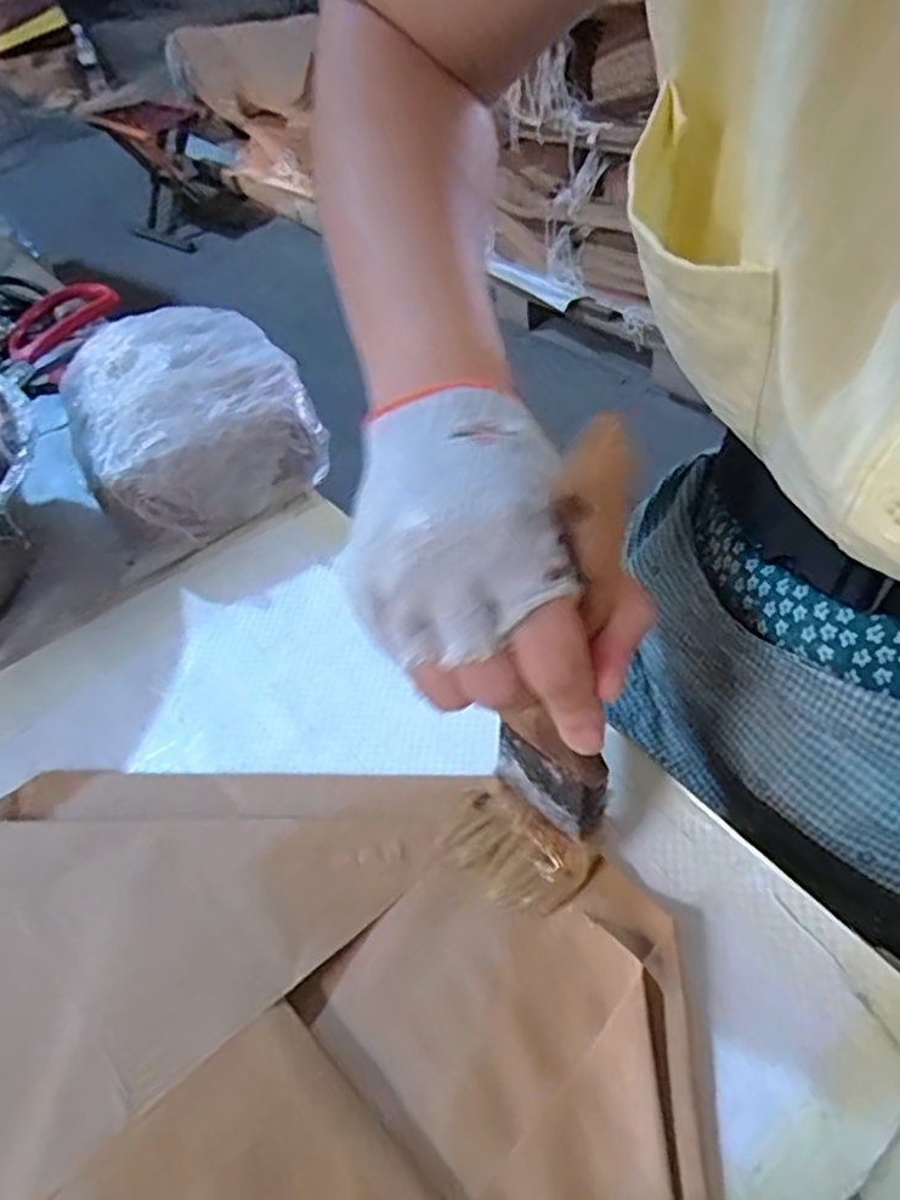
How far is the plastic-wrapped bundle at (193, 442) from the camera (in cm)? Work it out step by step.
Endpoints: (124, 316), (224, 537)
Actual size ≈ 13.8 cm
Size in the image = √((224 - 124)² + (537 - 316)²) = 243 px
Focal length ≈ 750 px
Depth = focal length · actual size / size in the image = 750 · 13.8 / 243 = 42.6 cm
